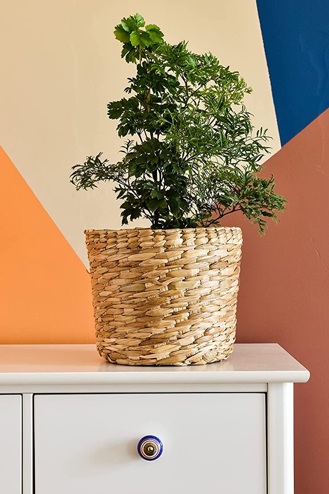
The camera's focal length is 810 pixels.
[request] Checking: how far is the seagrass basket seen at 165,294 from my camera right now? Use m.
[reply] approximately 1.27 metres
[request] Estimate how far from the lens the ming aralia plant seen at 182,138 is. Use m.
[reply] approximately 1.25 metres
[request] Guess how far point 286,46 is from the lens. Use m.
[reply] approximately 1.58 metres
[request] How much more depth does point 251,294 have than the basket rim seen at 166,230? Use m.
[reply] approximately 0.30 metres
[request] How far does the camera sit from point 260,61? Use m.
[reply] approximately 1.59 metres
